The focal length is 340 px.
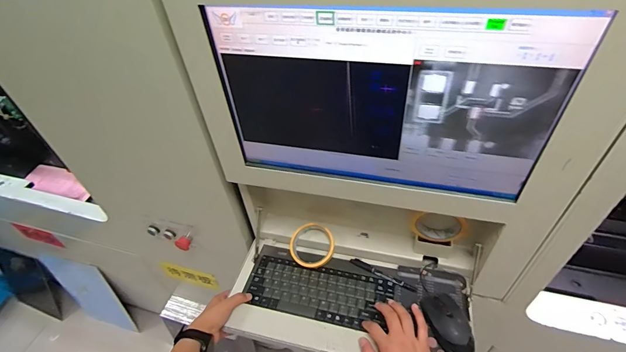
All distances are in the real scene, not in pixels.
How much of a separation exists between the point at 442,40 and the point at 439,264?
0.449m

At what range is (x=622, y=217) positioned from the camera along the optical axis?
83.4 cm

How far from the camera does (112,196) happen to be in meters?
1.222

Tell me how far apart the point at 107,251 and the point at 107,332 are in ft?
1.333

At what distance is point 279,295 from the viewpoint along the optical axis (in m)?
0.648

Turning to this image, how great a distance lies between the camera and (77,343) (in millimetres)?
1410

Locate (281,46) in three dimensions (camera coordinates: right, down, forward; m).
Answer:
(-0.038, -0.156, 0.408)

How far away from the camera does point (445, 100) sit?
39.7cm

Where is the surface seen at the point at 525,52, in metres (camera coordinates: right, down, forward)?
(0.212, -0.123, 0.338)

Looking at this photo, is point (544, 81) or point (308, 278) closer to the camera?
point (544, 81)

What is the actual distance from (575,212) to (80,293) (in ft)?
5.260

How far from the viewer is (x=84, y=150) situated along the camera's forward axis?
3.695ft

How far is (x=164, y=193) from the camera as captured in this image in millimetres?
1357

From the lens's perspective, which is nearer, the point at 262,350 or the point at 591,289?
the point at 591,289

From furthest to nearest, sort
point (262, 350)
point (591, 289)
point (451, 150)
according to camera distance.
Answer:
point (262, 350)
point (591, 289)
point (451, 150)

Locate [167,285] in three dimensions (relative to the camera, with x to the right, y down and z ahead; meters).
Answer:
(-0.605, 0.454, 1.411)

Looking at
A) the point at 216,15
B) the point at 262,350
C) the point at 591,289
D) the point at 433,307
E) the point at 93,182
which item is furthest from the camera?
the point at 262,350

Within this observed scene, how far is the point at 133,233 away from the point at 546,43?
1.368 m

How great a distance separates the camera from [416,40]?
359mm

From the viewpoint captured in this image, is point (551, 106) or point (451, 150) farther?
point (451, 150)

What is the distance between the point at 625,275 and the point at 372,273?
67.7 centimetres

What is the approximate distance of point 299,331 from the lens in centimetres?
59.7

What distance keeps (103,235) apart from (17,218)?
22.03 inches
